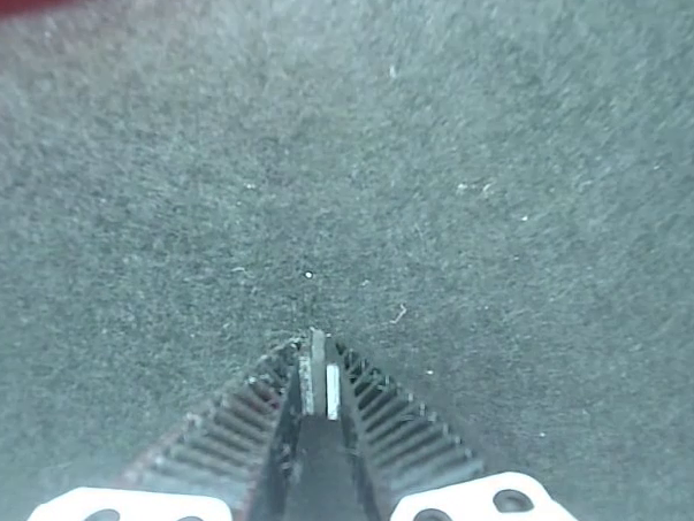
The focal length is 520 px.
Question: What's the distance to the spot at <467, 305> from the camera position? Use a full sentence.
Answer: The camera sees the spot at <467, 305> at a depth of 114 mm.

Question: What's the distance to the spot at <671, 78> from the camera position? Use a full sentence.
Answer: The camera sees the spot at <671, 78> at a depth of 102 mm.

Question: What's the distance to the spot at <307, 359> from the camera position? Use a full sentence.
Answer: The camera sees the spot at <307, 359> at a depth of 112 mm.

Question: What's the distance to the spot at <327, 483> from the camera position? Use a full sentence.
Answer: The camera sees the spot at <327, 483> at a depth of 118 mm.

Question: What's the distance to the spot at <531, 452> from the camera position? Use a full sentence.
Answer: The camera sees the spot at <531, 452> at a depth of 123 mm.

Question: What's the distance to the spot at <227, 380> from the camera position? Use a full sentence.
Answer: The camera sees the spot at <227, 380> at a depth of 118 mm.

